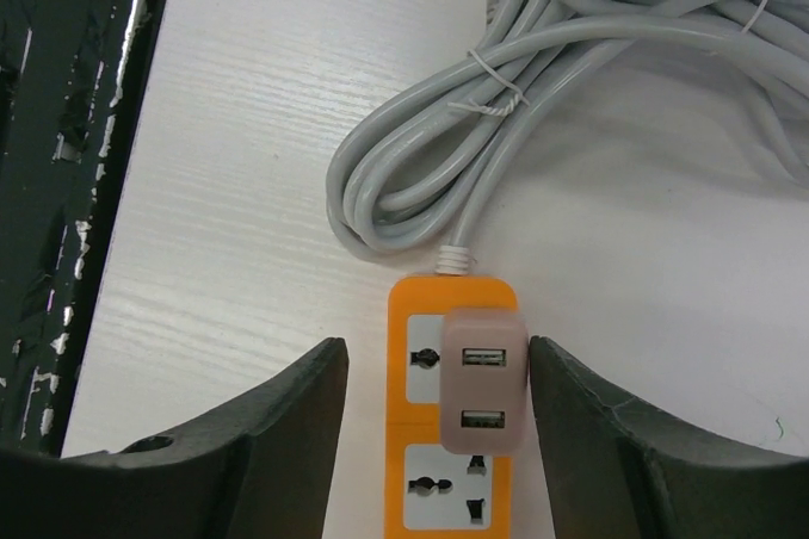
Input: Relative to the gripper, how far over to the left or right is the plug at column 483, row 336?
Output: right: 1.4cm
